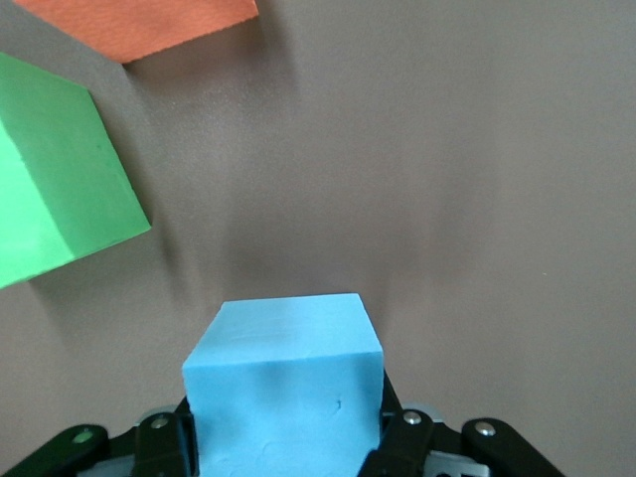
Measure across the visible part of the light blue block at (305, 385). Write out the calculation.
Physical size: about 5.9 cm
Edge pixels: (185, 385), (382, 385)
Apparent size = 382 - 185 = 197 px
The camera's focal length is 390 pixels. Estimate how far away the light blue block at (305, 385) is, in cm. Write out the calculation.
Depth = focal length * physical size / apparent size = 390 * 5.9 / 197 = 11.7 cm
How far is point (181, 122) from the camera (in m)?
0.157
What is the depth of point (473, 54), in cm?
15.9
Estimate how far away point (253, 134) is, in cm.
16.0
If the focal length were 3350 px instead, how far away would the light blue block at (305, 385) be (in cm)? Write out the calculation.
Depth = focal length * physical size / apparent size = 3350 * 5.9 / 197 = 100.3 cm
